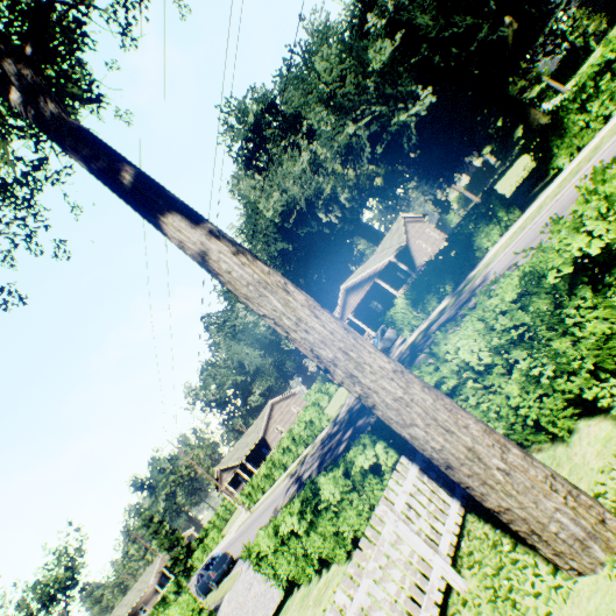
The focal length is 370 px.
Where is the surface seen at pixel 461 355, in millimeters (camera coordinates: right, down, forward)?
(2188, 692, 5407)

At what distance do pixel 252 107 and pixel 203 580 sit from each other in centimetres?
5998

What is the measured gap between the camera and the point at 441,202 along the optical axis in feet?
214

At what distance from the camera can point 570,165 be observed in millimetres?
17377

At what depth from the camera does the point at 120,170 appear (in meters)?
4.97

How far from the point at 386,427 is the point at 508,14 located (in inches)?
787

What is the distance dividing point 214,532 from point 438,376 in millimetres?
55428

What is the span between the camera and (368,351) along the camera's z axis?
4.26 meters

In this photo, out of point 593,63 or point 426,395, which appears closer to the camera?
point 426,395

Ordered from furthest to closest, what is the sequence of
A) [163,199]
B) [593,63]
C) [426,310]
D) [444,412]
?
[426,310] > [593,63] > [163,199] > [444,412]

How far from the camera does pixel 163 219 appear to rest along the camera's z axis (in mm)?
4773

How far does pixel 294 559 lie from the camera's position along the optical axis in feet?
32.6

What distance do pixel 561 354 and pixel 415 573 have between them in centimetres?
344

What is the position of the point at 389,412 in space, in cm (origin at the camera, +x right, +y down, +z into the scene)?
(89, 116, 410)

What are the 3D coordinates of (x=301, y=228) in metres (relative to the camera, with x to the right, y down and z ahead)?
(-1.09, -11.40, 54.62)

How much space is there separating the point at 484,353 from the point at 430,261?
59.4 ft

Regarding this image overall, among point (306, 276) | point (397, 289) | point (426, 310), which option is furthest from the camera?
point (306, 276)

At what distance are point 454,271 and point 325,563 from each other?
55.8 feet

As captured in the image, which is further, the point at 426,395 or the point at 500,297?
the point at 500,297

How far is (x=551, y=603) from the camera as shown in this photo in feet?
12.6

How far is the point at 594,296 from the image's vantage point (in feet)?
14.8

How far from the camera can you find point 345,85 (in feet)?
54.9

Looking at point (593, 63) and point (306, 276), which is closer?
point (593, 63)
